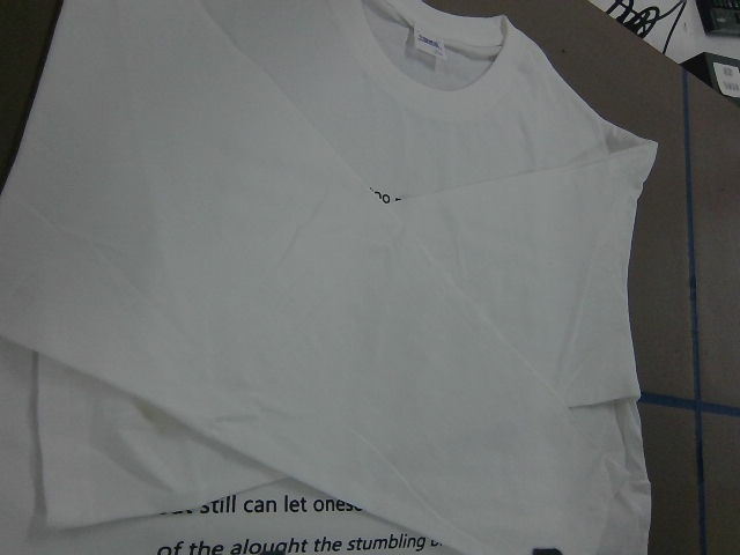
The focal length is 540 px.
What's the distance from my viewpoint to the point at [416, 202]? 398 mm
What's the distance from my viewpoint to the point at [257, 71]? 348 mm
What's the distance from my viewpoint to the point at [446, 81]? 436 mm
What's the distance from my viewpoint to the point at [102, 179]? 288 mm
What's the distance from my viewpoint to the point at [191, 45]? 327 mm
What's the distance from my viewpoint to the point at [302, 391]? 326 mm
